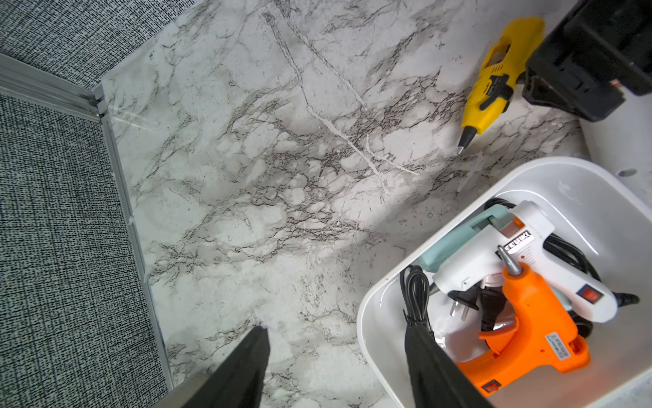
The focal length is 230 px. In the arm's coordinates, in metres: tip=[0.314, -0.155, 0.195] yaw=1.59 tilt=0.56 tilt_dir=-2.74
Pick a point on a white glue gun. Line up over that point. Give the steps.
White glue gun: pixel (474, 262)
Going straight down, the gripper lands at: (369, 260)
Gap right in the picture ≈ 0.094 m
Gap up in the picture ≈ 0.010 m
Picture right, in the arm's axes = (cos(yaw), sin(yaw)) = (cos(1.59), sin(1.59)) = (-0.019, 1.000)
Picture up, in the arm's axes = (-sin(yaw), cos(yaw)) = (-1.000, -0.019)
Move = gap right × picture right + gap up × picture up = 0.094 × (-0.019, 1.000) + 0.010 × (-1.000, -0.019) = (-0.012, 0.094) m
New position = tip + move = (0.314, -0.155) + (-0.012, 0.094) = (0.302, -0.061) m
Distance to move = √((-0.012)² + 0.094²) = 0.095 m
Lined up already (within 0.02 m)? 0.095 ≥ 0.02, so no
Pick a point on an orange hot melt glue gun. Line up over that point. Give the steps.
Orange hot melt glue gun: pixel (542, 340)
Going straight down, the gripper lands at: (369, 260)
Gap right in the picture ≈ 0.141 m
Gap up in the picture ≈ -0.047 m
Picture right, in the arm's axes = (cos(yaw), sin(yaw)) = (cos(1.59), sin(1.59)) = (-0.019, 1.000)
Picture up, in the arm's axes = (-sin(yaw), cos(yaw)) = (-1.000, -0.019)
Move = gap right × picture right + gap up × picture up = 0.141 × (-0.019, 1.000) + (-0.047) × (-1.000, -0.019) = (0.044, 0.142) m
New position = tip + move = (0.314, -0.155) + (0.044, 0.142) = (0.358, -0.013) m
Distance to move = √(0.044² + 0.142²) = 0.149 m
Lined up already (within 0.02 m)? 0.149 ≥ 0.02, so no
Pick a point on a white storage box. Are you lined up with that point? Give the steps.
White storage box: pixel (601, 218)
Going straight down, the gripper lands at: (369, 260)
Gap right in the picture ≈ 0.200 m
Gap up in the picture ≈ 0.045 m
Picture right, in the arm's axes = (cos(yaw), sin(yaw)) = (cos(1.59), sin(1.59)) = (-0.019, 1.000)
Picture up, in the arm's axes = (-sin(yaw), cos(yaw)) = (-1.000, -0.019)
Move = gap right × picture right + gap up × picture up = 0.200 × (-0.019, 1.000) + 0.045 × (-1.000, -0.019) = (-0.049, 0.199) m
New position = tip + move = (0.314, -0.155) + (-0.049, 0.199) = (0.265, 0.044) m
Distance to move = √((-0.049)² + 0.199²) = 0.205 m
Lined up (within 0.02 m)? 0.205 ≥ 0.02, so no
